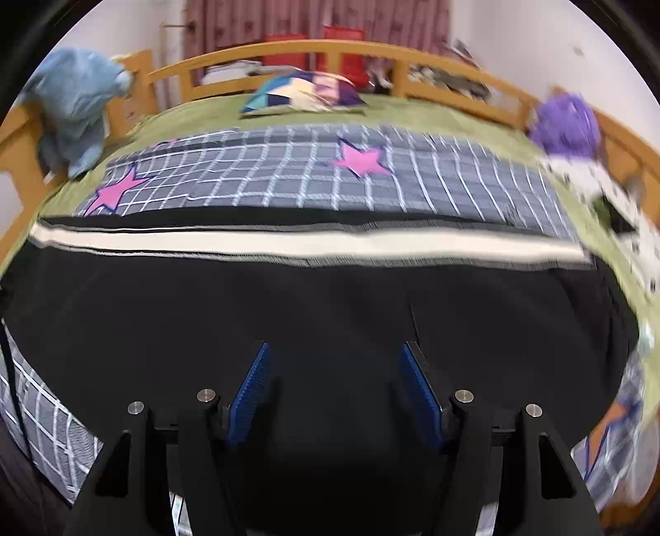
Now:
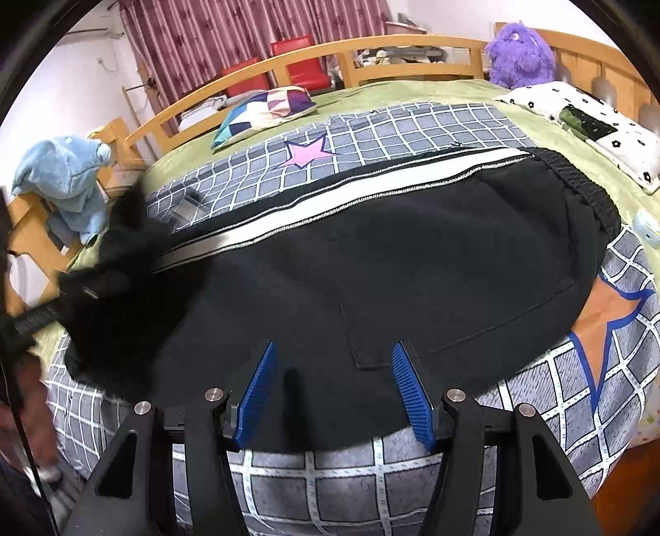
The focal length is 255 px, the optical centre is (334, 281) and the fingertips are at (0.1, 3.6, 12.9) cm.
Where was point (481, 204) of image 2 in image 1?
[552, 301]
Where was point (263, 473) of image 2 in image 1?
out of view
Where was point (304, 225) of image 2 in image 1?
[380, 267]
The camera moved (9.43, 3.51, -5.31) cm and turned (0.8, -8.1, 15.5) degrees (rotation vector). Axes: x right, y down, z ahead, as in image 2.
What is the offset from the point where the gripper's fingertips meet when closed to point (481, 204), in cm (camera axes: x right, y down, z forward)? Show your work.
Match in image 1: (552, 301)
Lens distortion: too large to triangulate
Estimated depth ≈ 19.7 cm
Right of the camera ≈ 13.4 cm
Down from the camera ≈ -7.0 cm
Offset = (right, down, depth) − fingertips = (13.4, -7.0, 19.7) − (0.1, 3.6, 12.9) = (13.3, -10.6, 6.8) cm
Is that point where the fingertips would close? no
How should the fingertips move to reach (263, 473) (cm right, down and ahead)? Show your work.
Match in image 1: out of view, so can't triangulate
Estimated depth ≈ 12.5 cm
Right of the camera ≈ -4.6 cm
Down from the camera ≈ 12.4 cm
Offset = (right, down, depth) − fingertips = (-4.6, 12.4, 12.5) − (0.1, 3.6, 12.9) = (-4.7, 8.8, -0.4) cm
Is that point where the fingertips would close? no
